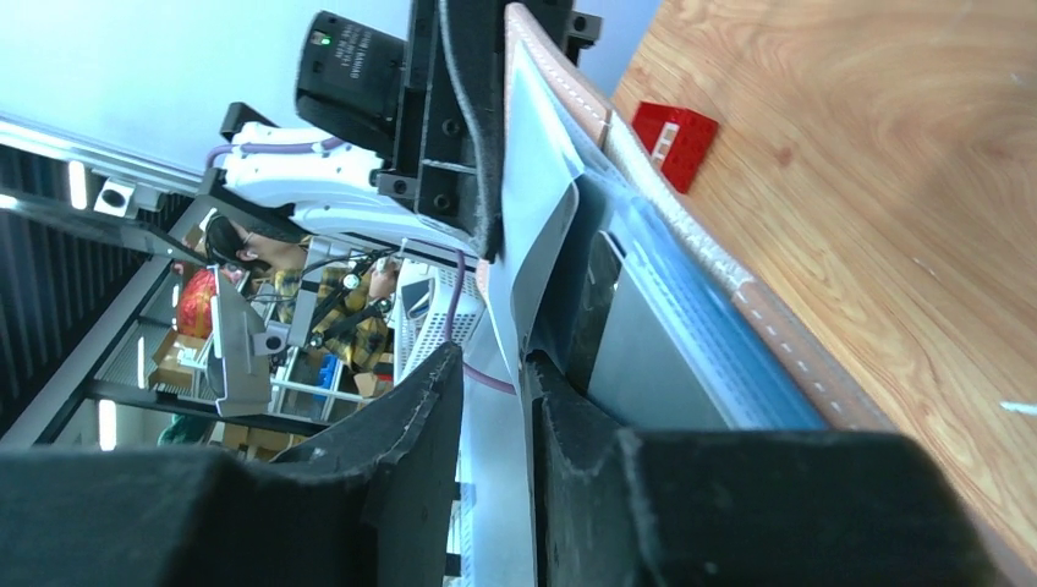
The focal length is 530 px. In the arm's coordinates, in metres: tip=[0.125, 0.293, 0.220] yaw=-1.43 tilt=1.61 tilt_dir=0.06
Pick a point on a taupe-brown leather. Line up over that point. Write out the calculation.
Taupe-brown leather: pixel (833, 391)
Going straight down, the gripper lands at: (960, 487)
Offset right in the picture: about 0.078 m (measured in the arm's xy plane; from this camera angle, the point appears left of the landing spot)
Offset up in the picture: about -0.057 m (measured in the arm's xy plane; from this camera angle, the point appears above the landing spot)
Picture right, in the arm's axes = (cos(yaw), sin(yaw)) = (cos(-1.43), sin(-1.43)) = (0.140, -0.990)
Picture up, in the arm's axes = (-sin(yaw), cos(yaw)) = (0.990, 0.140)
Move = offset right * picture right + offset up * picture up = 0.078 * (0.140, -0.990) + (-0.057) * (0.990, 0.140) = (-0.046, -0.085) m
Goal = tip + move = (0.125, 0.293) + (-0.046, -0.085) = (0.079, 0.208) m
Length of the move = sqrt((-0.046)^2 + (-0.085)^2) = 0.097 m
Lined up before the move (within 0.02 m)? 0.097 >= 0.02, so no
